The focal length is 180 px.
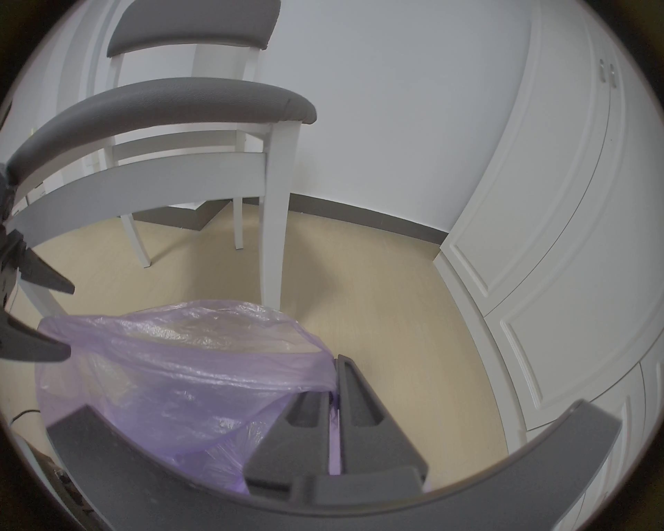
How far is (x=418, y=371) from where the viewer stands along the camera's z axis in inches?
16.15

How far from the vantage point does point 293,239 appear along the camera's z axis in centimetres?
70.1

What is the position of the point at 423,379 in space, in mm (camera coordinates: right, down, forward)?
(246, 303, 396)

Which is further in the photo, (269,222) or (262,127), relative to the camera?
(269,222)

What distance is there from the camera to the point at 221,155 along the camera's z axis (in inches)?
4.59

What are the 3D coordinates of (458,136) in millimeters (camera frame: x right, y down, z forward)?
(583, -595, 597)

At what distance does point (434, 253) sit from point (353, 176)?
608mm

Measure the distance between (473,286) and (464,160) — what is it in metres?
0.615

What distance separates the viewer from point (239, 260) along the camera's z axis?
0.548 m

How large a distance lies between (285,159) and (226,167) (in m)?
0.051

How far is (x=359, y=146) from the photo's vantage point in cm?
67.4

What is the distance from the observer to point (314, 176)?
0.764 metres

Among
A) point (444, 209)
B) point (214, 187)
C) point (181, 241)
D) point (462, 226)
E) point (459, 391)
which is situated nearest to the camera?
point (214, 187)

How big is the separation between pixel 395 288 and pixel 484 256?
36.3cm

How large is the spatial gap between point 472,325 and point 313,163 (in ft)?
3.043

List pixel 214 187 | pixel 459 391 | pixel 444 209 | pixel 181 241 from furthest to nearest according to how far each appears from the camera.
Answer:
1. pixel 444 209
2. pixel 181 241
3. pixel 459 391
4. pixel 214 187

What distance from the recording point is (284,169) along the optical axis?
0.146 m

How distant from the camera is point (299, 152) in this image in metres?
0.688

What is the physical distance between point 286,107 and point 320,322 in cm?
45.1

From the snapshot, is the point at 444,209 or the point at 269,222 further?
the point at 444,209

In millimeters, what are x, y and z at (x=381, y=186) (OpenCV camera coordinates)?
(239, -382, 796)

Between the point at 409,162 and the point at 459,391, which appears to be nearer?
the point at 459,391

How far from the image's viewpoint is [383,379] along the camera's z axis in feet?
1.250
